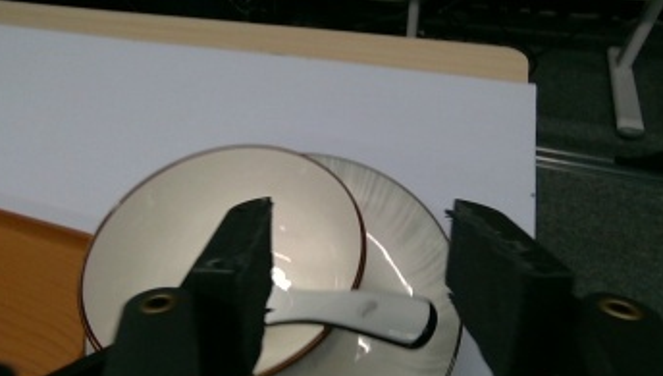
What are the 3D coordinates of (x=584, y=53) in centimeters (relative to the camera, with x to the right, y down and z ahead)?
(102.1, -54.4, 172.3)

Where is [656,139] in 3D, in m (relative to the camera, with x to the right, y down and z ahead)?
(1.034, -0.153, 1.361)

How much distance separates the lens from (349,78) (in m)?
0.374

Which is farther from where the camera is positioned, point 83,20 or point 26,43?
point 83,20

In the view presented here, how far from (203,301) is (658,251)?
4.307 ft

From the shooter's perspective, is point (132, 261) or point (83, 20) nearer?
point (132, 261)

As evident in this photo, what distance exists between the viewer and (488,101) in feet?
1.128

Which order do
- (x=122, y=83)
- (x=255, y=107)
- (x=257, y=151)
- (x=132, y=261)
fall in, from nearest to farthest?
(x=132, y=261) → (x=257, y=151) → (x=255, y=107) → (x=122, y=83)

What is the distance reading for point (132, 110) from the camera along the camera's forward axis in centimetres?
35.8

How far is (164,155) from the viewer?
1.037 ft

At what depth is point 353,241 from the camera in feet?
0.577

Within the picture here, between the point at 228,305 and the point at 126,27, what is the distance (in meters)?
0.546

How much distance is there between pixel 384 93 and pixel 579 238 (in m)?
0.989

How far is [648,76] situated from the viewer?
62.87 inches

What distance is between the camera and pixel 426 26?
191.6cm

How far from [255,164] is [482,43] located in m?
1.850

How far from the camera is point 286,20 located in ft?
5.649

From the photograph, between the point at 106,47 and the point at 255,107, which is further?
the point at 106,47

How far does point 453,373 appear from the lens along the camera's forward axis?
201 millimetres

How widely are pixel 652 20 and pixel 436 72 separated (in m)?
1.599

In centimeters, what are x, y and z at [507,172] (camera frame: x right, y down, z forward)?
(12.0, -1.0, 28.9)

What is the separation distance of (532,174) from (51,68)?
0.456 m

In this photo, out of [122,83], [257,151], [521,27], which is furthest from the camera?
[521,27]
